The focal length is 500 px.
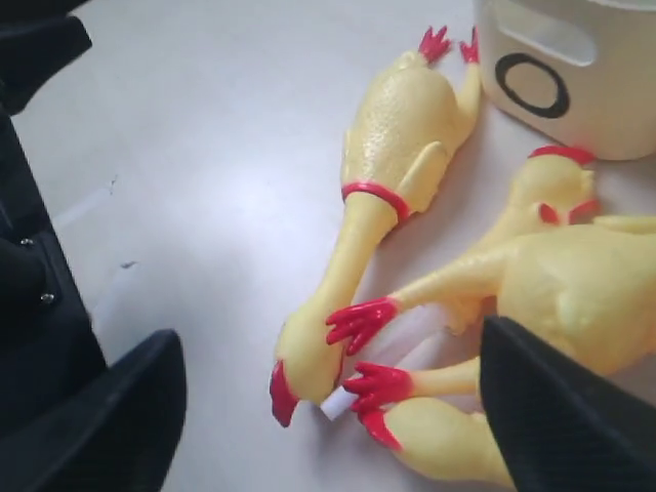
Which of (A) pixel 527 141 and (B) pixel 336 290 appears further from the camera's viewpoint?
(A) pixel 527 141

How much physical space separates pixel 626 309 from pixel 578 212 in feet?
0.347

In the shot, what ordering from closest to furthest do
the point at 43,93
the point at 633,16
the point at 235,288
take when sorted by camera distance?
the point at 633,16
the point at 235,288
the point at 43,93

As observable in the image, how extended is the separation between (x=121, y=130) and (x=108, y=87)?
0.272ft

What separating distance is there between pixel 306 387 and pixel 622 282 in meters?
0.169

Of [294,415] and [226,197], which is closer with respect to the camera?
[294,415]

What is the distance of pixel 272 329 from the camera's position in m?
0.374

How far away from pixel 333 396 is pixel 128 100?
42.4 centimetres

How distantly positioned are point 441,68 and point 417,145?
5.79 inches

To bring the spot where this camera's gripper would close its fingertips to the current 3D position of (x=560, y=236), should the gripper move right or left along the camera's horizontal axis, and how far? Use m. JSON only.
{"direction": "right", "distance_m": 0.120}

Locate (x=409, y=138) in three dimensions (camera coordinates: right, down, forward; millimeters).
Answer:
(58, -60, 352)

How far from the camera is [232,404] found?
0.083 metres

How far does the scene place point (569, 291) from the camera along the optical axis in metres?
0.238

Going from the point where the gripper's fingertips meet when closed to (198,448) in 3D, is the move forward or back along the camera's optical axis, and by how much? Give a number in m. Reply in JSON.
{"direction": "back", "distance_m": 0.049}

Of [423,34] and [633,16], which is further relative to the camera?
[423,34]

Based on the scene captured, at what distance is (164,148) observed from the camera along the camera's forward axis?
0.508 m

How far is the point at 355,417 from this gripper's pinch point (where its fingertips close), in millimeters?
224

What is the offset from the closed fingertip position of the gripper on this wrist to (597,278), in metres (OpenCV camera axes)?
(0.124, -0.009, 0.117)

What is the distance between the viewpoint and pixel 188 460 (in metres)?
0.067

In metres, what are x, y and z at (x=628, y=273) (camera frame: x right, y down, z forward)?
(0.140, 0.022, 0.236)

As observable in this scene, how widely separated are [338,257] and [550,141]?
7.96 inches

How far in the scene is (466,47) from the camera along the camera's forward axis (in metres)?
0.454

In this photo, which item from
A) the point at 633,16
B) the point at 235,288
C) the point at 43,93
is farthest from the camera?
the point at 43,93

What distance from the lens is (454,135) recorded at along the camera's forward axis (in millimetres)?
372

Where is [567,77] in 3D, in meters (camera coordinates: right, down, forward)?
(0.160, -0.098, 0.339)

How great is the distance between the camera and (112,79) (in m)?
0.595

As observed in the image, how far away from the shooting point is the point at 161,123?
529 mm
